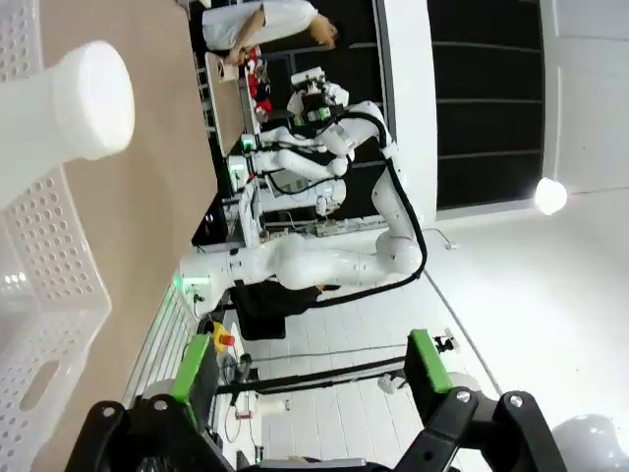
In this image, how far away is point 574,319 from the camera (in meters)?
2.88

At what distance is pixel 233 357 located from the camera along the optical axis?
1.22 meters

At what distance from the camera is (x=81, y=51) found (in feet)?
0.38

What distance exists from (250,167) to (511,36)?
15.085 feet

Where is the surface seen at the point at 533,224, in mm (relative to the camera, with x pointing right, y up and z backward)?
(3269, 264, -4573)

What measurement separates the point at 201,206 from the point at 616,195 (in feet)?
16.61

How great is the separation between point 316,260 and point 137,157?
585mm

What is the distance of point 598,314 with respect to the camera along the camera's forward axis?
2825mm

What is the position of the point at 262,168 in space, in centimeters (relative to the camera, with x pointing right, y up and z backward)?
(-30.2, 44.9, -211.8)

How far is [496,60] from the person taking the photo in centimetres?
417.0

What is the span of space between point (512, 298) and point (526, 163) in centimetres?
281.1

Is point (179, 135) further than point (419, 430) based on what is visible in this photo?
No

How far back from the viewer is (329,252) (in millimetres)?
1019

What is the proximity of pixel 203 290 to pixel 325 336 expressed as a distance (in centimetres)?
259.5

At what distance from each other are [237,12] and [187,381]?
2257 millimetres

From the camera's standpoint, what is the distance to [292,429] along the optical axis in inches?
99.91

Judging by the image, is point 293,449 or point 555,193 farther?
point 555,193

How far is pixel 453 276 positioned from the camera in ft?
12.79

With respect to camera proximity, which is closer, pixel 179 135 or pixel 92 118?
pixel 92 118

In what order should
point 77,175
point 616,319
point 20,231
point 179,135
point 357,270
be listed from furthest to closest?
1. point 616,319
2. point 357,270
3. point 179,135
4. point 77,175
5. point 20,231

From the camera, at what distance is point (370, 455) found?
7.398ft

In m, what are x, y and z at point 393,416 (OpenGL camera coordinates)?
(0.637, -1.366, -2.521)

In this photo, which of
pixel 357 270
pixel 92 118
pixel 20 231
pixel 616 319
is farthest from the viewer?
pixel 616 319
